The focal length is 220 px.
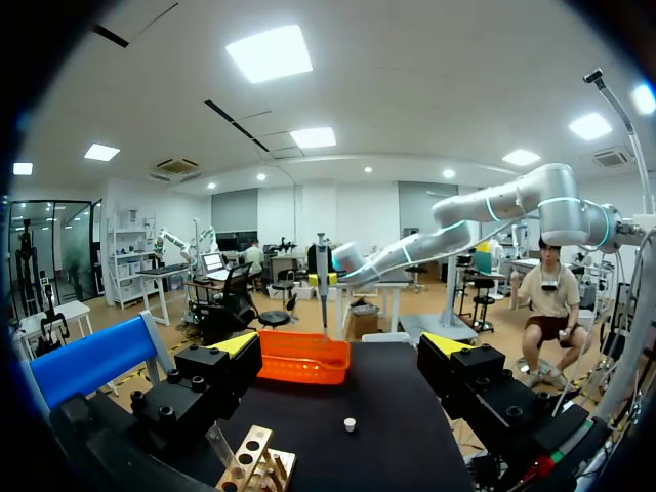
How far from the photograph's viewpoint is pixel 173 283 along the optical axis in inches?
161.72

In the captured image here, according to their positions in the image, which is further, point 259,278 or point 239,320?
point 259,278

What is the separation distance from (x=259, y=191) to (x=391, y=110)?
4.120 metres

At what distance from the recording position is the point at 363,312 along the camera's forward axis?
229.5cm

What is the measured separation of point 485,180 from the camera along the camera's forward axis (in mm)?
4320

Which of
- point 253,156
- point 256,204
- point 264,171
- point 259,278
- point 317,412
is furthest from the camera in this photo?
point 256,204

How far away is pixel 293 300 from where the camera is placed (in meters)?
1.975

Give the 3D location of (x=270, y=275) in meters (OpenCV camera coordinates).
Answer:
(-1.597, 0.440, 4.914)

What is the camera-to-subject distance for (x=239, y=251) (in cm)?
542.9

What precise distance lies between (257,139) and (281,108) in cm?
95.0

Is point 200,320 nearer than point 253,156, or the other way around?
point 200,320

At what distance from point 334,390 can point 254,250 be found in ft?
14.333

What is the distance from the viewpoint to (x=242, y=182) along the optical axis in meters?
4.639

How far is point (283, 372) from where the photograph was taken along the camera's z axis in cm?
50.1

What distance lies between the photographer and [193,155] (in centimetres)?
276.9

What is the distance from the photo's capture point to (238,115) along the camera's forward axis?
1970mm

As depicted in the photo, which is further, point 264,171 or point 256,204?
point 256,204

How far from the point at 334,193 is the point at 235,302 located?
4001 mm

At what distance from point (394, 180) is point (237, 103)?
13.876 feet

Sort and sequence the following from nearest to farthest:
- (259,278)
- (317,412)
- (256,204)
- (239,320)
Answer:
(317,412) < (239,320) < (259,278) < (256,204)

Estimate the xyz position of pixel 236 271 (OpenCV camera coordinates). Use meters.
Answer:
(-0.795, 0.114, 1.562)

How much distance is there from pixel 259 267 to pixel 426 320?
3.528 meters

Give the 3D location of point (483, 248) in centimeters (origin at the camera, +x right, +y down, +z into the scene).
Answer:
(305.9, -16.7, 386.1)
